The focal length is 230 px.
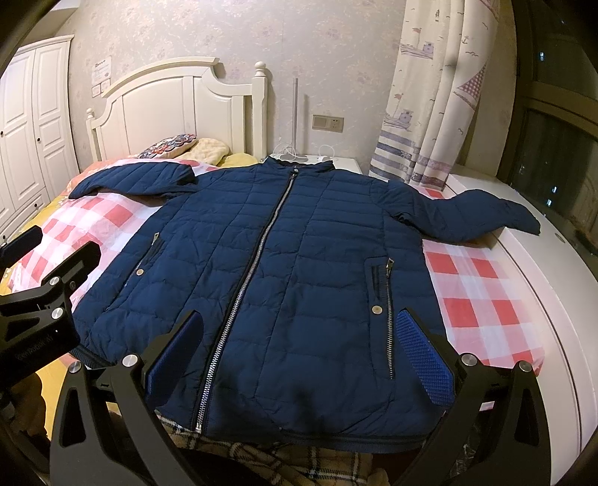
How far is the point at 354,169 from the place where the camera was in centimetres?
112.0

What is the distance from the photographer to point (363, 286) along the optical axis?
28.2 centimetres

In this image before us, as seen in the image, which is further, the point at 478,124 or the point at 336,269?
the point at 478,124

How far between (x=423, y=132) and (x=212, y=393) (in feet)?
2.983

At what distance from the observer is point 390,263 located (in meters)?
0.317

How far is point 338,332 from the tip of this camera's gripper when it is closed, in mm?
120

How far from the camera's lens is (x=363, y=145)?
1.210 meters

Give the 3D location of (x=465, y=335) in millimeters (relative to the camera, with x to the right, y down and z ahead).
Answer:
(225, 121, 243)

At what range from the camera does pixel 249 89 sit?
1.017m

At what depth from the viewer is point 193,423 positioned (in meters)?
0.148

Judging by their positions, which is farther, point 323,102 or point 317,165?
point 323,102

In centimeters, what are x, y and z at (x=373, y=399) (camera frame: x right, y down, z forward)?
(6.6, 13.8, 17.2)

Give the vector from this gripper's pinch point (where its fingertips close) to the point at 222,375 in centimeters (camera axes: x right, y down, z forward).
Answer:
(-7.7, 8.6, 6.1)

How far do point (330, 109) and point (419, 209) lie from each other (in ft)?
3.169

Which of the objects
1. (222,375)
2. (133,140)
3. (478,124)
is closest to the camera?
(222,375)

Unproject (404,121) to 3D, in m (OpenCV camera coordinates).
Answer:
(0.448, -0.543, 0.819)

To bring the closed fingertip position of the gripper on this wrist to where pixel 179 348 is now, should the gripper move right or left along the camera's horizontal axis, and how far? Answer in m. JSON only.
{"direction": "left", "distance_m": 0.055}

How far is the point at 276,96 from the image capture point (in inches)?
42.44

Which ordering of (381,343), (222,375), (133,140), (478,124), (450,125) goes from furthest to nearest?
(133,140) → (478,124) → (450,125) → (381,343) → (222,375)

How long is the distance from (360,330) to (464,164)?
2.873 feet

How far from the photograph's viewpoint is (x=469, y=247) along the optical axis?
0.402 metres

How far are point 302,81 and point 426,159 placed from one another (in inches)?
33.14

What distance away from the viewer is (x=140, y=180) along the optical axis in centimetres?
47.7

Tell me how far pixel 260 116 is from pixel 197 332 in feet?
4.156

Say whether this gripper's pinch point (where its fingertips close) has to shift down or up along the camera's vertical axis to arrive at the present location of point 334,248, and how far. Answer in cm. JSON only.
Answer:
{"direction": "up", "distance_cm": 3.5}

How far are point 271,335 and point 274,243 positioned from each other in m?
0.157
